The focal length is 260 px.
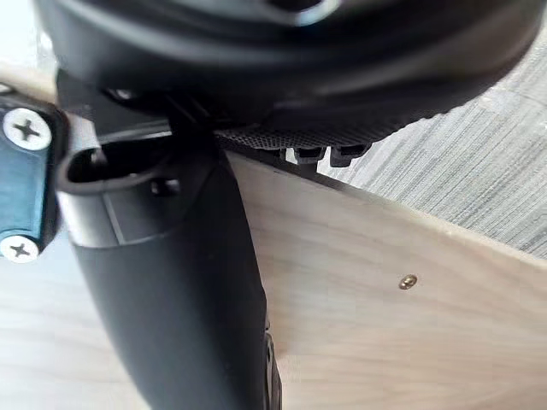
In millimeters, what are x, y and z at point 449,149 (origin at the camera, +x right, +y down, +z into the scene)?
(520, -182, 787)

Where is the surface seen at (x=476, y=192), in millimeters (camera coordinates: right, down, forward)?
(630, -51, 821)

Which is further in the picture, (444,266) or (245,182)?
(444,266)

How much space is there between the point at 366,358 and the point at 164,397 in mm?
138

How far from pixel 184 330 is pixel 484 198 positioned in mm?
1032

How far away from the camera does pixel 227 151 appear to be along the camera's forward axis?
8.0cm

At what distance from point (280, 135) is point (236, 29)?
0.094 feet

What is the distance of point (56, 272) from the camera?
96mm

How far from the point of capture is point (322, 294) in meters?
0.123

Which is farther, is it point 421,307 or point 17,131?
point 421,307

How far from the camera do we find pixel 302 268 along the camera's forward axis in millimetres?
113

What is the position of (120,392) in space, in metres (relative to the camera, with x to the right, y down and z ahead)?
(-0.087, 0.101, 0.140)

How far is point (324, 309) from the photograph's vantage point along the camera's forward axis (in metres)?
0.129

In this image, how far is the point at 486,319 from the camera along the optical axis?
0.163m

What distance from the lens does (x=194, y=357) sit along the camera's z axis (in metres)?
0.061

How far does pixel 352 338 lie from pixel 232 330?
10.6cm

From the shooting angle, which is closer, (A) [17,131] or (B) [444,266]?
(A) [17,131]

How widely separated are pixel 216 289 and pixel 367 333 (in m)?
0.120

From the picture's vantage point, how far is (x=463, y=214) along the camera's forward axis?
2.859ft

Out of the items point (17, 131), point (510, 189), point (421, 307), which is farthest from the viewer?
point (510, 189)

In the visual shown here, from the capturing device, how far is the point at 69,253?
0.310ft

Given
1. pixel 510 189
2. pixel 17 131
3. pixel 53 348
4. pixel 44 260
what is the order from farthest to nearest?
pixel 510 189, pixel 53 348, pixel 44 260, pixel 17 131

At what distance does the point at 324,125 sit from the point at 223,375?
6.7 centimetres
